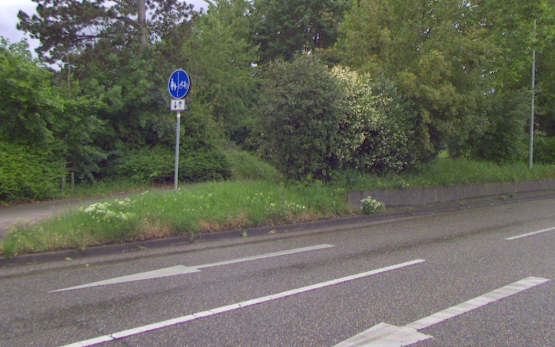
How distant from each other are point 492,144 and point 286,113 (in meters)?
12.4

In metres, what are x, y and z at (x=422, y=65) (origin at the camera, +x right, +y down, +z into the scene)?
(4.36, -3.17, 16.33)

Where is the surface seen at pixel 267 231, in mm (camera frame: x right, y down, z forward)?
(-198, 1068, 10341)

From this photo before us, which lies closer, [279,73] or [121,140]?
[279,73]

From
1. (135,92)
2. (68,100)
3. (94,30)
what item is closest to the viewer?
(68,100)

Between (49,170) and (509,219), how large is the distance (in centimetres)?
1196

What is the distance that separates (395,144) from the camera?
1507cm

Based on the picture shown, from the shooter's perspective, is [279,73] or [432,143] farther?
[432,143]

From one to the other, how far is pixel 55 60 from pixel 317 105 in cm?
1291

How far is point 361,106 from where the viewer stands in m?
13.8

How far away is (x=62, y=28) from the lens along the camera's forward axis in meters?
21.9

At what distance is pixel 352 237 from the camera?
982cm

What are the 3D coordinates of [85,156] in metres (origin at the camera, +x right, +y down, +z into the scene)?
(-6.28, -0.55, 17.07)

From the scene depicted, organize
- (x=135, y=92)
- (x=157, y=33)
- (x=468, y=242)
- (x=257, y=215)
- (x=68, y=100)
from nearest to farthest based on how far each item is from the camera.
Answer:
(x=468, y=242), (x=257, y=215), (x=68, y=100), (x=135, y=92), (x=157, y=33)

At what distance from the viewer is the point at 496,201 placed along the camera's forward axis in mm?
17903

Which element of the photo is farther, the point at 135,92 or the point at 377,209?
the point at 135,92

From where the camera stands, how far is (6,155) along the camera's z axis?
13.2 m

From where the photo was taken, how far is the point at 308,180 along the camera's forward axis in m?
12.7

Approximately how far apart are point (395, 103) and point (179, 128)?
7.69 metres

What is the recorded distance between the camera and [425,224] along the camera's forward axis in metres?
11.8

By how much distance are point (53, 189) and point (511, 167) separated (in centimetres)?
1626

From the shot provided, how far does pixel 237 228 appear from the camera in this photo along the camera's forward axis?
10031 mm

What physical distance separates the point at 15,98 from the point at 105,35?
31.2 feet
